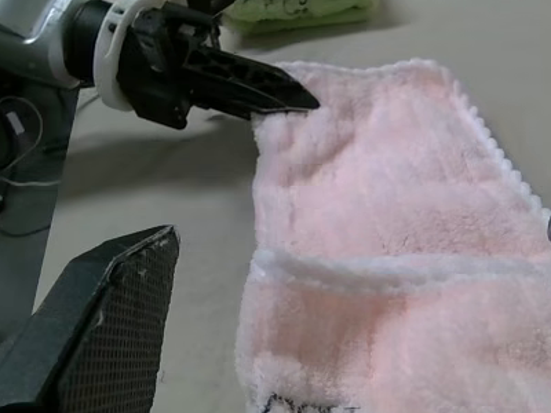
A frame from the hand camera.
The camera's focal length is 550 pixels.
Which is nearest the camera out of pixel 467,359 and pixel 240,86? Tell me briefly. Pixel 467,359.
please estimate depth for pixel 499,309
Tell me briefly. Its depth is about 6.8 inches.
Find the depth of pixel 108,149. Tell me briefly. About 14.4 inches from the camera.
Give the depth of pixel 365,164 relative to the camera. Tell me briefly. Roughly 10.7 inches.
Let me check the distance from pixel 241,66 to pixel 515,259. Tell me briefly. Estimated: 7.2 inches.
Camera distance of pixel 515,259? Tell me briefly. Estimated at 7.9 inches.
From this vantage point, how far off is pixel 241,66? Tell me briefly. Approximately 12.1 inches.
